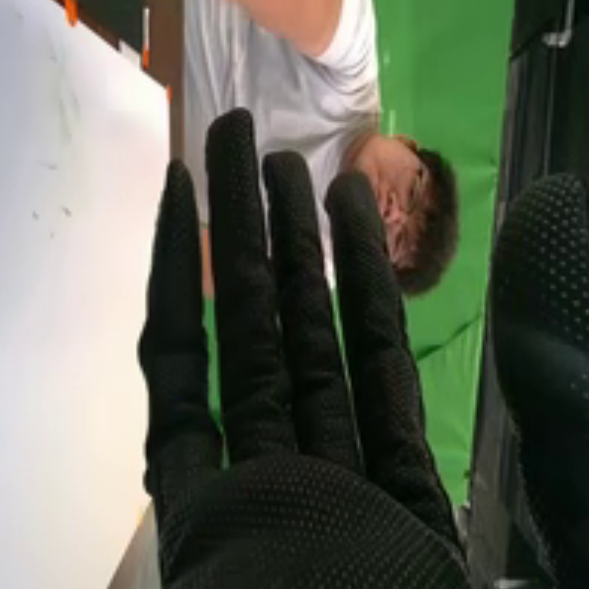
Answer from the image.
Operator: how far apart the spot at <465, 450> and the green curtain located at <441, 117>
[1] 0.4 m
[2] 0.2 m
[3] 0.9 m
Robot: [3]
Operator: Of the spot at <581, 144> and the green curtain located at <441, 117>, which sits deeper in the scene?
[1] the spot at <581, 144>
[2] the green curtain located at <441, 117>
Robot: [1]
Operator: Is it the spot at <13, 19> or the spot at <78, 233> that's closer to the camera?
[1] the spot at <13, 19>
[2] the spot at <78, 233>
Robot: [1]
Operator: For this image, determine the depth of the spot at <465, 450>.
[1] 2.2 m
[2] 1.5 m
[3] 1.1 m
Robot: [2]
